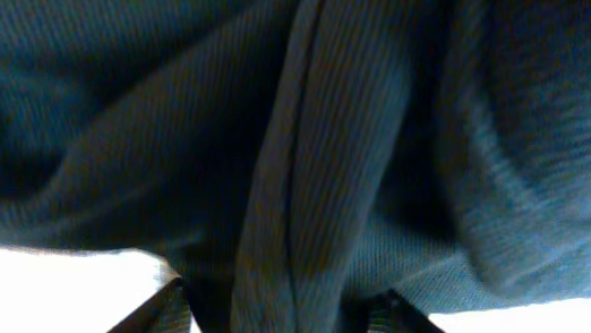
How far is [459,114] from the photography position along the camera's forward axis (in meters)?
0.06

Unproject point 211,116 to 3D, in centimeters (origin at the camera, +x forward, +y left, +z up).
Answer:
(7.1, 1.6, 1.0)

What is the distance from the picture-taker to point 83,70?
7.0 centimetres

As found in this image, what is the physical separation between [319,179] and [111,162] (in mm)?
42

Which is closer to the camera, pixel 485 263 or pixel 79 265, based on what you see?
pixel 485 263

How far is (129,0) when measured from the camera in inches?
2.54

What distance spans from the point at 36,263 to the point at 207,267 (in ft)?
0.17

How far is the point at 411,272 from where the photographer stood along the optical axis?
0.267ft

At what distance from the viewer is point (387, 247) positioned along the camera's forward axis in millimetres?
78

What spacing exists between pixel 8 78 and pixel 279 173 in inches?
2.24

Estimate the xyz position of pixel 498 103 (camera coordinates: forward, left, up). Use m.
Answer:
(0.058, -0.032, 0.010)

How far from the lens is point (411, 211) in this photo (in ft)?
0.25

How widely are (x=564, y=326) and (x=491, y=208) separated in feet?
0.28

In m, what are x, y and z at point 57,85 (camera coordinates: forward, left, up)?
(0.071, 0.048, 0.016)

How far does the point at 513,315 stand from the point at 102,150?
12.5cm

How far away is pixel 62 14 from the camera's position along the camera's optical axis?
0.209 feet

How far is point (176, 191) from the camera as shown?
7.9cm

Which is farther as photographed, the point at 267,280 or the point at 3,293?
the point at 3,293

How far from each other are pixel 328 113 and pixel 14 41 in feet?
0.19

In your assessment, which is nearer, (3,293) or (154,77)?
(154,77)

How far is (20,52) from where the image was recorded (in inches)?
2.61
